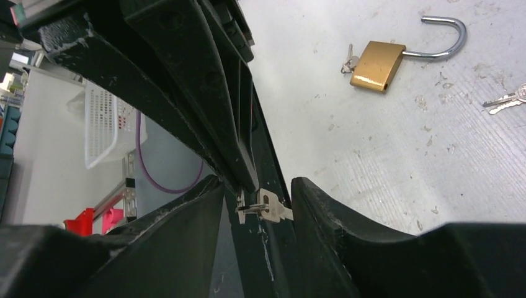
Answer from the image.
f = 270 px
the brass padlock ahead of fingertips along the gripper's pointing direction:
234 mm
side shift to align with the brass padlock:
158 mm to the right
